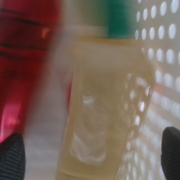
my fingertips and the dustbin at (x=177, y=55): how far apart? No need to be exact. approx. 144 mm
